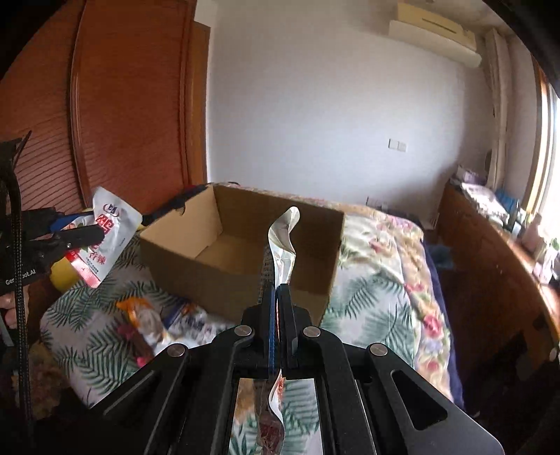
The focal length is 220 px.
[request] Which is at less depth: the point at (138, 247) or the point at (144, 340)?
[reply] the point at (144, 340)
[request] Along the viewing direction, how far away is the point at (150, 295)?
[reply] 34.1 cm
[request] Which lies at the greater depth: the point at (114, 188) or the point at (324, 350)?
[reply] the point at (114, 188)
[request] Estimate depth: the point at (152, 224).
[reply] 33.5 cm
[request] camera to the point at (373, 266) distance pls
[reply] 85.9 cm
